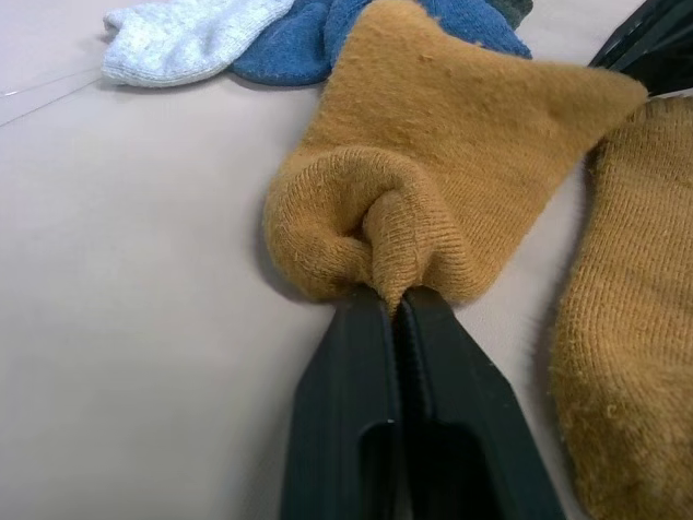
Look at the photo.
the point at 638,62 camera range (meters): 0.133
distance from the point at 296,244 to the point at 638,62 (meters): 0.122
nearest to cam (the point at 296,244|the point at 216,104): point at 296,244
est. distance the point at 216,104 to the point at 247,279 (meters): 0.098
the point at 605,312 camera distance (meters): 0.093
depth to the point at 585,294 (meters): 0.097
